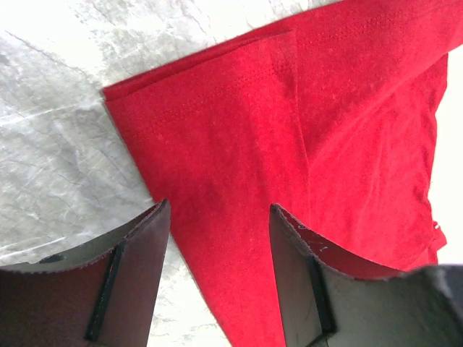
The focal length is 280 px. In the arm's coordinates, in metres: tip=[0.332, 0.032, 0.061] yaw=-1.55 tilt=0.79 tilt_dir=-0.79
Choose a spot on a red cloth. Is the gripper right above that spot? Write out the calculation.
Red cloth: pixel (304, 115)
Spot straight below the gripper: (178, 180)
Offset right in the picture ≈ 0.108 m
Offset up in the picture ≈ 0.034 m
Picture right, in the arm's axes = (cos(yaw), sin(yaw)) = (cos(-1.55), sin(-1.55)) = (0.021, -1.000)
Picture up, in the arm's axes = (-sin(yaw), cos(yaw)) = (1.000, 0.021)
Move = offset right * picture right + offset up * picture up = 0.108 * (0.021, -1.000) + 0.034 * (1.000, 0.021) = (0.036, -0.107) m
Goal = tip + move = (0.332, 0.032) + (0.036, -0.107) = (0.368, -0.075) m
Distance to move = sqrt(0.036^2 + (-0.107)^2) = 0.113 m
Lined up (within 0.02 m)? 0.113 >= 0.02, so no
